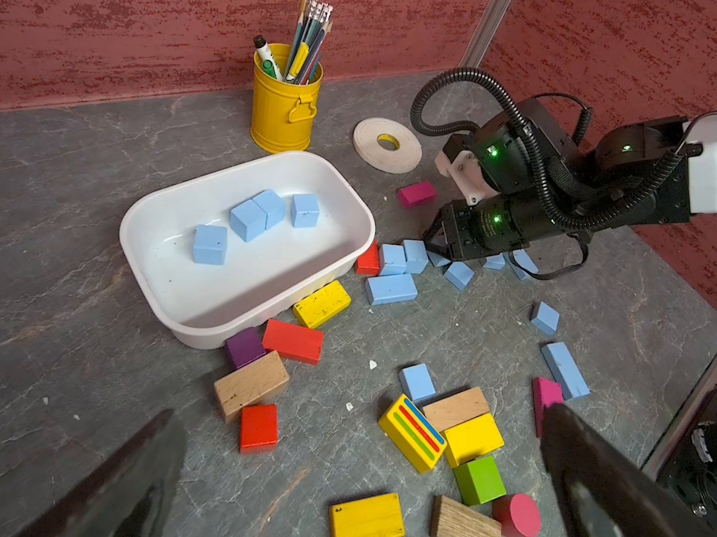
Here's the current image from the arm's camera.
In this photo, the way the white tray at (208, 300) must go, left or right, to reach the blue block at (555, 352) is right.
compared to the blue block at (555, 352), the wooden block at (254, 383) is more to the left in this shot.
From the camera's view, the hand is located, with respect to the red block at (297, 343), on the right.
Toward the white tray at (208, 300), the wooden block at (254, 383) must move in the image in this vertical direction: up.
